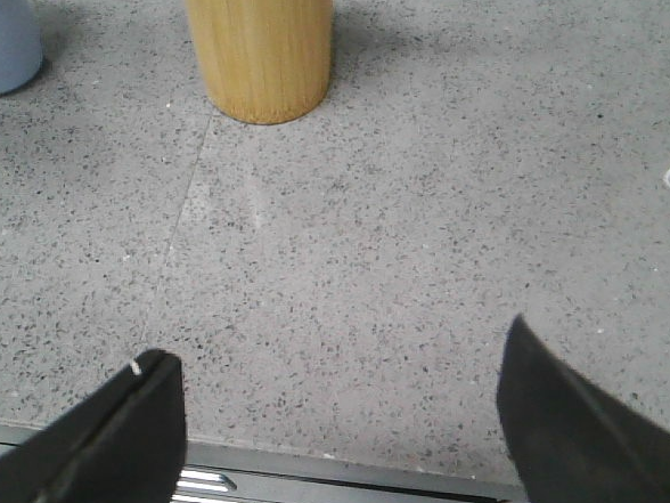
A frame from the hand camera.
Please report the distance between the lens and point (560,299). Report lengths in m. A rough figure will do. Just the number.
0.29

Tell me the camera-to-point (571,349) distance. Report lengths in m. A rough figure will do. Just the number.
0.27

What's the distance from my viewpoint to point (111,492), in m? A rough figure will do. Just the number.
0.08

